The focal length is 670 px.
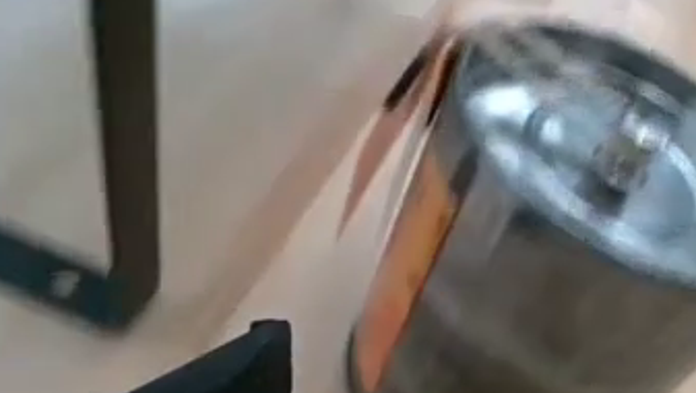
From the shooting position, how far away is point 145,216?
0.154 metres

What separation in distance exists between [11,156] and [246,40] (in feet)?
0.333

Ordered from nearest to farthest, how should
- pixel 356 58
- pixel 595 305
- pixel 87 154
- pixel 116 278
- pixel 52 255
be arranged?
pixel 595 305, pixel 116 278, pixel 52 255, pixel 87 154, pixel 356 58

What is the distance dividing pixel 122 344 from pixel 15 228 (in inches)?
1.80

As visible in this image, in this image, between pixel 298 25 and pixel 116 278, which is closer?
pixel 116 278

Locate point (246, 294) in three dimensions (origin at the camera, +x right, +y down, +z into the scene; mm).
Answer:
(-27, 28, 194)

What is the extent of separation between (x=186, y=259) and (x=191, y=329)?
0.023 m

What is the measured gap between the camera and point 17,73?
23.6 centimetres

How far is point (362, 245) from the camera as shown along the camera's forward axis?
216 millimetres

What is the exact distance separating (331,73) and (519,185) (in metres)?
0.183

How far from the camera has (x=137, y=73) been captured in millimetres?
125

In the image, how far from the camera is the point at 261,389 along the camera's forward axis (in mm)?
95

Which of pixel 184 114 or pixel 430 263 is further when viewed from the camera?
pixel 184 114

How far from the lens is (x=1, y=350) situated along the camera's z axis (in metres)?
0.168

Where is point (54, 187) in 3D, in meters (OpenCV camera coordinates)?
(-0.081, -0.002, 0.206)

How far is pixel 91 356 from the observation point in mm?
171

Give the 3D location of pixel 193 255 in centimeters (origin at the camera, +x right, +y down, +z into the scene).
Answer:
(-4.2, 1.7, 19.9)

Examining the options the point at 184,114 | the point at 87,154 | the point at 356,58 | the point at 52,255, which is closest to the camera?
the point at 52,255

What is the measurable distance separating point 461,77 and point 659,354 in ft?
0.200

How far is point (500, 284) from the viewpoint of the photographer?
0.372 ft

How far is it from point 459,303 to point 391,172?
0.409 ft

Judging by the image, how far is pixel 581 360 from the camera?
115mm

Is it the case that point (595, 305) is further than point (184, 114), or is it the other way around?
point (184, 114)
